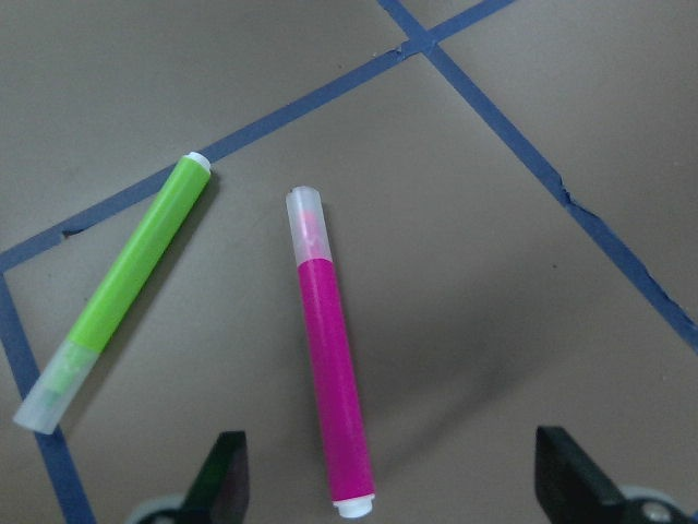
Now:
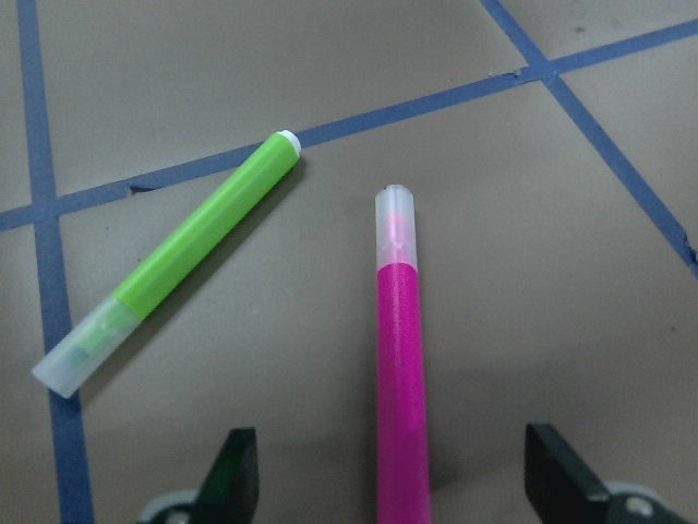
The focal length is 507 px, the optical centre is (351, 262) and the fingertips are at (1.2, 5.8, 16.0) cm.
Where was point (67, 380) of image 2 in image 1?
[46, 419]
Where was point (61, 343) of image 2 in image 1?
[33, 389]
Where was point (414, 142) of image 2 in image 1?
[314, 137]
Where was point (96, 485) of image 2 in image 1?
[92, 498]
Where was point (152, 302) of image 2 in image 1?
[104, 337]
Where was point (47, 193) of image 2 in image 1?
out of view
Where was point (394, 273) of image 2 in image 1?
[310, 269]
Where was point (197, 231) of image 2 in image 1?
[131, 265]
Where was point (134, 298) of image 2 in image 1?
[88, 336]
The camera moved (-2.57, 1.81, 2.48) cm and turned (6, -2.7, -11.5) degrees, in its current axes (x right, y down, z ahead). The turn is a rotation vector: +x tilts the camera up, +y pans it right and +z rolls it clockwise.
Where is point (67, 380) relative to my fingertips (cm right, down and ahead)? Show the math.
Match in image 1: (46, 419)
Lens distortion: small
Corrected for the turn = (46, 419) rotated by (-6, 2.7, 11.5) degrees = (38, 411)
Shift in y = 411 - 380 = 31 px
Pixels from centre = 411 - 262 = 149 px
Depth = (focal length · move down - pixels from centre · move ahead) / shift = (507 · 1.81 - 149 · 2.48) / 31 = (917.67 - 369.52) / 31 = 548.15 / 31 = 17.7 cm
Right of the camera = (x - centre x) · depth / focal length = (67 - 351) · 17.7 / 507 = -9.9 cm
Down from the camera = (y - centre y) · depth / focal length = (380 - 262) · 17.7 / 507 = 4.1 cm
Offset = (right, down, depth) - fingertips = (-9.9, 4.1, 17.7) - (1.2, 5.8, 16.0) = (-11.1, -1.7, 1.7) cm
Between the fingers? no
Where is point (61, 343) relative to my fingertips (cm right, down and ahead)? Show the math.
Match in image 1: (33, 389)
Lens distortion: small
Corrected for the turn = (33, 389) rotated by (-6, 2.7, 11.5) degrees = (34, 378)
Shift in y = 378 - 343 = 35 px
Pixels from centre = 378 - 262 = 116 px
Depth = (focal length · move down - pixels from centre · move ahead) / shift = (507 · 1.81 - 116 · 2.48) / 35 = (917.67 - 287.68) / 35 = 629.99 / 35 = 18.0 cm
Right of the camera = (x - centre x) · depth / focal length = (61 - 351) · 18.0 / 507 = -10.3 cm
Down from the camera = (y - centre y) · depth / focal length = (343 - 262) · 18.0 / 507 = 2.9 cm
Offset = (right, down, depth) - fingertips = (-10.3, 2.9, 18.0) - (1.2, 5.8, 16.0) = (-11.5, -2.9, 2.0) cm
Between the fingers? no
